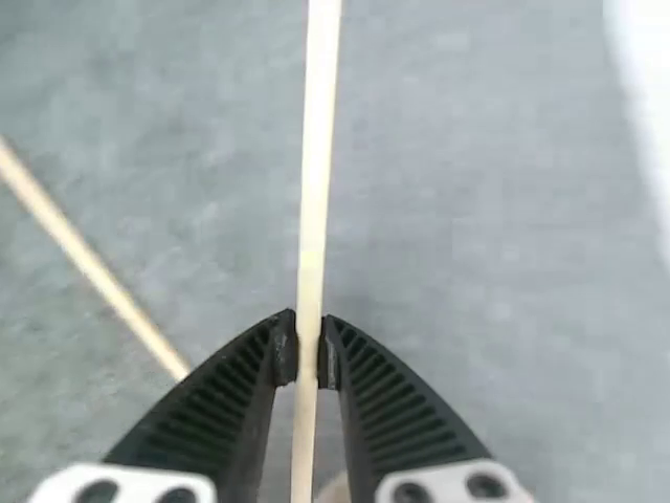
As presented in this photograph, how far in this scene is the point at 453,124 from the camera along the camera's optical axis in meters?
0.30

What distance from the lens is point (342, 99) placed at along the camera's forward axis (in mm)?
264

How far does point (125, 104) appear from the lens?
217 mm

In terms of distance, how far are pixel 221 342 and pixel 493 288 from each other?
0.600ft

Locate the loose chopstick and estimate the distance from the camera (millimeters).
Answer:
[85,261], 213 millimeters

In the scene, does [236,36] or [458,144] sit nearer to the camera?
[236,36]

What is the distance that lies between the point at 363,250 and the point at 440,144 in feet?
0.28

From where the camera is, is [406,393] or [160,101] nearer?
[406,393]

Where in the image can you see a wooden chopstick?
[318,157]

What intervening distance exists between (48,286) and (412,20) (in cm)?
23.8

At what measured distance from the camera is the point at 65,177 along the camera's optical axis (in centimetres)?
20.8

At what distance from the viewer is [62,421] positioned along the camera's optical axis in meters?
0.21

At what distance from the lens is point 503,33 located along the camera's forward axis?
30.9 cm

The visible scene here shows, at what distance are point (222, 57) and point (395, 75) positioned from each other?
3.93 inches

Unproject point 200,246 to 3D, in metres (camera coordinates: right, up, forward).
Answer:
(-0.072, 0.003, 0.235)

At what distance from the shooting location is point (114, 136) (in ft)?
0.71

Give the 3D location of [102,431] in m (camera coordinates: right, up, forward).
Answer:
(-0.111, -0.082, 0.217)

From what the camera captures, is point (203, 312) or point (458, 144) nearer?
point (203, 312)

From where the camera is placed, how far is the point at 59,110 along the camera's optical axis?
0.676 ft
